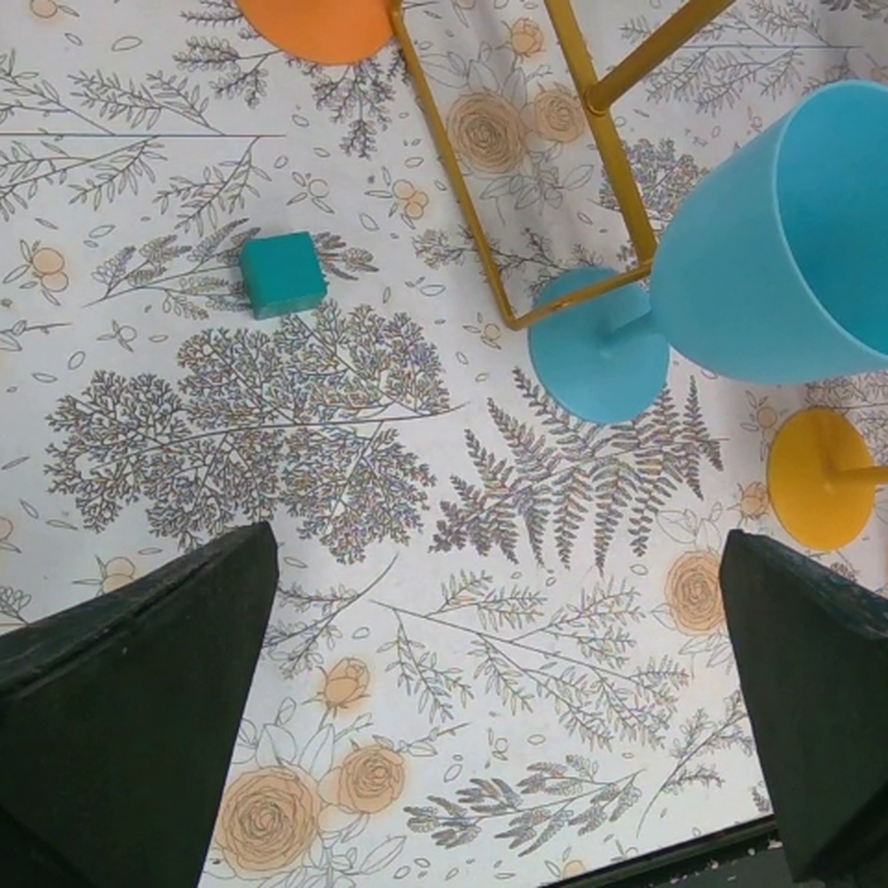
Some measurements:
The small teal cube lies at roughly 11.7 inches from the camera.
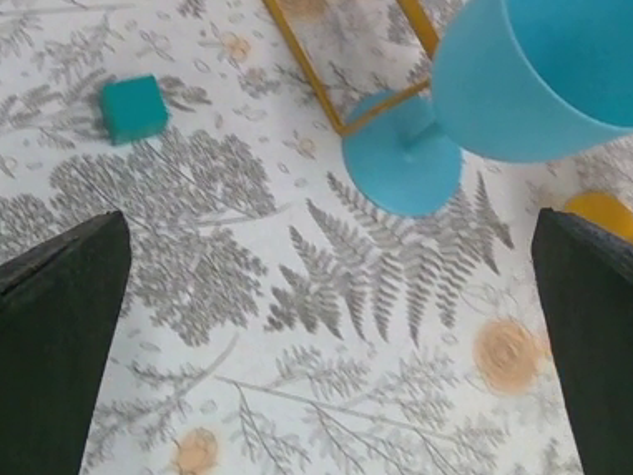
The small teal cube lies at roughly 13.2 inches from the camera.
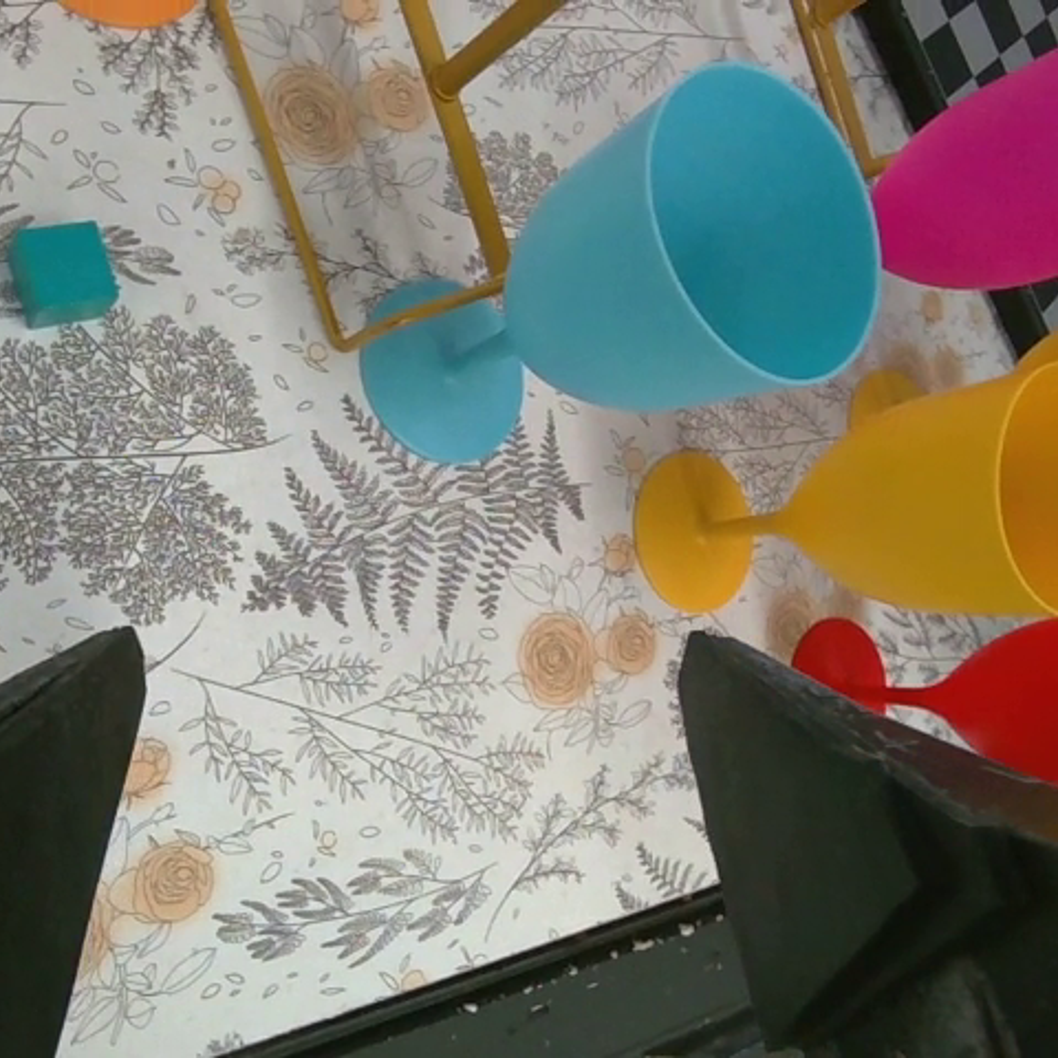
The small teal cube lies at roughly 11.4 inches from the camera.
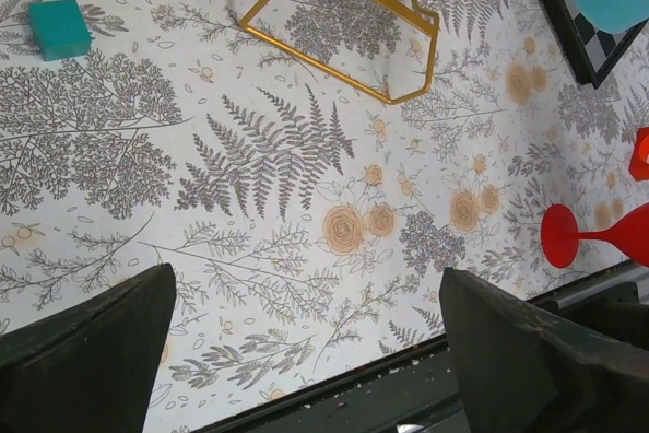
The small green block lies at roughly 10.3 inches from the camera.
